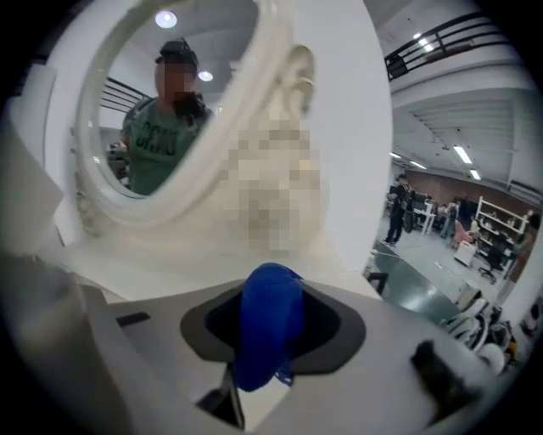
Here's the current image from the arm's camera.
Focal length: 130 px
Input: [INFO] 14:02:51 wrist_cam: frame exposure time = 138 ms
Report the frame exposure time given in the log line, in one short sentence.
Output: The frame exposure time is 138 ms.
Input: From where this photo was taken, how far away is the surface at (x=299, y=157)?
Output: About 6.9 inches.
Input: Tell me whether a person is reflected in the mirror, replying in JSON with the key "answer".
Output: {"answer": "yes"}
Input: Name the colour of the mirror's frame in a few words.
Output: White or cream
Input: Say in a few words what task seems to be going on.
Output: Possibly wiping a mirror or dresser
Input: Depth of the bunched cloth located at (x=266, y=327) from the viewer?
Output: 2.4 inches from the camera.
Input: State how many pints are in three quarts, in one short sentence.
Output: There are six pints in three quarts.
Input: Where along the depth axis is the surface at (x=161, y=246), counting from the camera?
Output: Approximately 8.2 inches.
